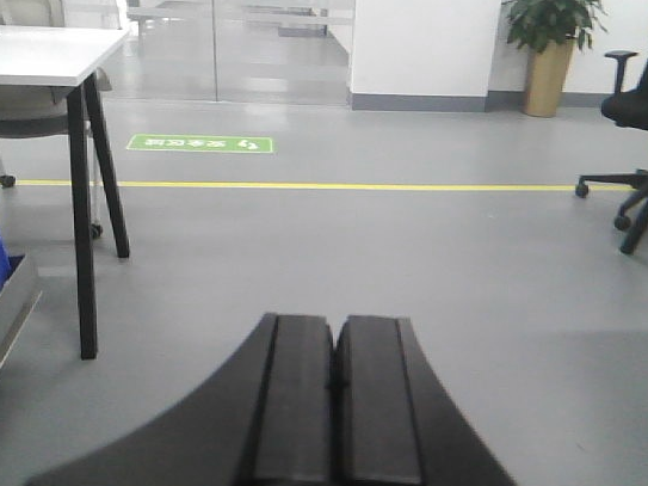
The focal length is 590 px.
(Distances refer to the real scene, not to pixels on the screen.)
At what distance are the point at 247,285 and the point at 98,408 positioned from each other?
63.6 centimetres

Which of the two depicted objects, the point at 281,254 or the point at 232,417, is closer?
the point at 232,417

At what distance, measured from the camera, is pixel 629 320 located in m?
1.815

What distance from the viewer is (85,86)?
1613mm

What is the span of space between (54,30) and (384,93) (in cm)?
259.5

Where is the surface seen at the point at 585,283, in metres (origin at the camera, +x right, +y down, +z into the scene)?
(0.880, 0.136, 2.009)

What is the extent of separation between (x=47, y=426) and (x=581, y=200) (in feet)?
7.630

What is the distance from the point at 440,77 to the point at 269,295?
2682 millimetres

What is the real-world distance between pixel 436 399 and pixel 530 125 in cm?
405.6

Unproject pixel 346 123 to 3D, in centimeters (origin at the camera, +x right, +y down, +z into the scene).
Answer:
(14.5, -76.3, 375.1)

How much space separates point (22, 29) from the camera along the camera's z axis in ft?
5.818

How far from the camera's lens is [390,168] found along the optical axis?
9.828 ft

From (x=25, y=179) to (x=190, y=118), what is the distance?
4.153 ft

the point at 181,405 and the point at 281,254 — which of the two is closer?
the point at 181,405

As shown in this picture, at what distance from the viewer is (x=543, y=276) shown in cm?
204.2

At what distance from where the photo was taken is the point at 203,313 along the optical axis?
1.748 m

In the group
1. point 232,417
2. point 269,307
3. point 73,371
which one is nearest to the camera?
point 232,417

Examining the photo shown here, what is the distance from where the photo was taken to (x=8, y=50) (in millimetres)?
1421

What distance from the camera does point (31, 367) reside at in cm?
150.2

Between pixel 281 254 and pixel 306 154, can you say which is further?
pixel 306 154

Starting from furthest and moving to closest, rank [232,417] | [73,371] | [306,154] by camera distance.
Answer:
[306,154], [73,371], [232,417]

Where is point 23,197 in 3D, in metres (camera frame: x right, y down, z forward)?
(-1.253, -0.190, 2.473)

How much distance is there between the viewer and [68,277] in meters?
1.899
